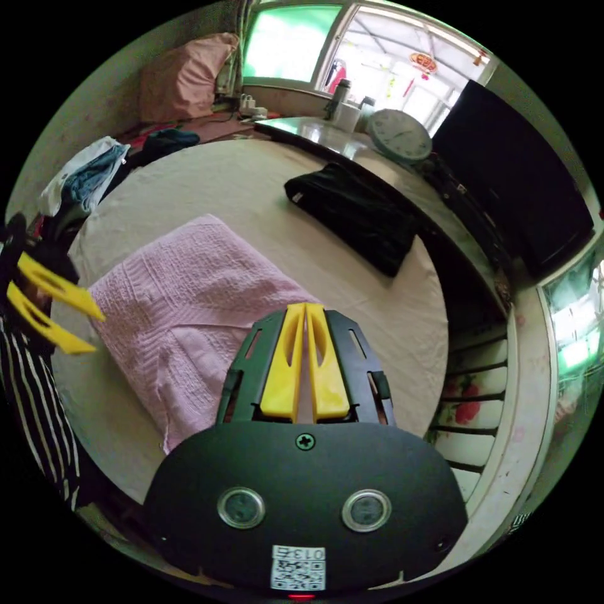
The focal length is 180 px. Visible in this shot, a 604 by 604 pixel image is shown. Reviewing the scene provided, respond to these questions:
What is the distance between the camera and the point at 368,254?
12.88 inches

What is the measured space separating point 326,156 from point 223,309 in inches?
22.53

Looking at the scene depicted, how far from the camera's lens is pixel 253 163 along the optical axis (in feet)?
1.257

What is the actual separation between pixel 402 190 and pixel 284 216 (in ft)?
1.315

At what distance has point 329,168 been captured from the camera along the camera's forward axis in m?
0.373

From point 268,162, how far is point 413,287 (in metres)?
0.508

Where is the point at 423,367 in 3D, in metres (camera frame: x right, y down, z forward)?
(0.232, 0.116, 0.282)

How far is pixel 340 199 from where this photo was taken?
1.084ft

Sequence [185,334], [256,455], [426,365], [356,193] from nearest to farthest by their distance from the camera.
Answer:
[256,455] → [185,334] → [426,365] → [356,193]

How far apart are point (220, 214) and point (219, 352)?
0.261 meters

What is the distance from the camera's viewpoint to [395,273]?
1.040ft

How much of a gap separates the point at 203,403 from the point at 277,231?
0.980ft

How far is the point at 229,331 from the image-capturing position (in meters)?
0.216

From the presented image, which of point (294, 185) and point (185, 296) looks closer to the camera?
point (185, 296)

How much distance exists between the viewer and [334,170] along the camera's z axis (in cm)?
37.3

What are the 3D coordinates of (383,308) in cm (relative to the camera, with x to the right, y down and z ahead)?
(14.6, 0.3, 30.3)

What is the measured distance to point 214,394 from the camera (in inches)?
7.14

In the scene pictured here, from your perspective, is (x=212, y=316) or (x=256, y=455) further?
(x=212, y=316)

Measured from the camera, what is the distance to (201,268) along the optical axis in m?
0.227

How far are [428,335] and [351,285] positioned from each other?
0.656 ft

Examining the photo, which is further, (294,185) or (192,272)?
(294,185)

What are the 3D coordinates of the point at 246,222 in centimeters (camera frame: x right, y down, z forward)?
(-10.7, -16.0, 30.2)

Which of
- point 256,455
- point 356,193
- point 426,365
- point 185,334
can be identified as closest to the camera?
point 256,455
